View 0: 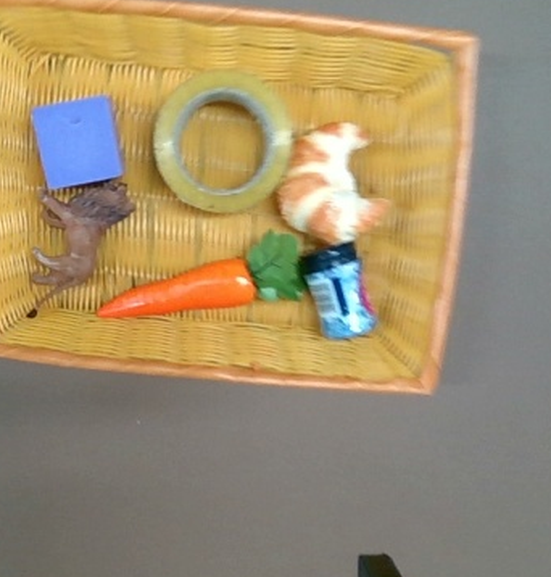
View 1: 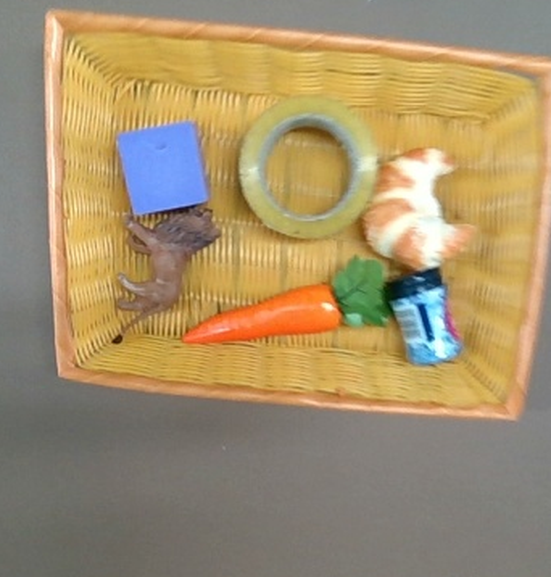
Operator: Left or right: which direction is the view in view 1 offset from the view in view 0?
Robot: left
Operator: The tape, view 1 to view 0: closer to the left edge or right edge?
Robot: left edge
